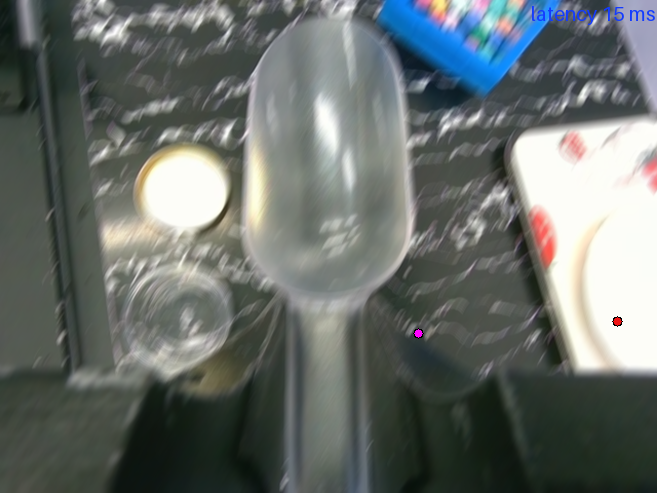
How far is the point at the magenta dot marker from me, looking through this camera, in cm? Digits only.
41.6

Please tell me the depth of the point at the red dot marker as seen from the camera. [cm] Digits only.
44.0

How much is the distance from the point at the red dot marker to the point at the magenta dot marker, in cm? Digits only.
22.8

